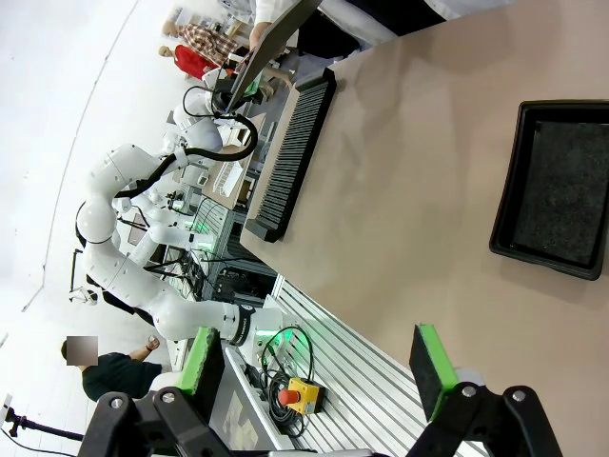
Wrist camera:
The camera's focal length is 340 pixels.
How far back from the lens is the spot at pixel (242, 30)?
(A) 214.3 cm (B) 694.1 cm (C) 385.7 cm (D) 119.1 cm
C
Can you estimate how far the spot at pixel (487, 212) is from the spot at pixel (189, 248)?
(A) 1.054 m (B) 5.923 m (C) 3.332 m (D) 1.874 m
D
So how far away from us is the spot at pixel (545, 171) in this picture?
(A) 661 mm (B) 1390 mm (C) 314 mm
C
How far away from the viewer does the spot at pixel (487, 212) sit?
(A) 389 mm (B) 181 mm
A
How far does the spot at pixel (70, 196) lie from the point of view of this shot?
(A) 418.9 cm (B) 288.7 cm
A
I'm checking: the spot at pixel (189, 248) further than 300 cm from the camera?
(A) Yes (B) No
B
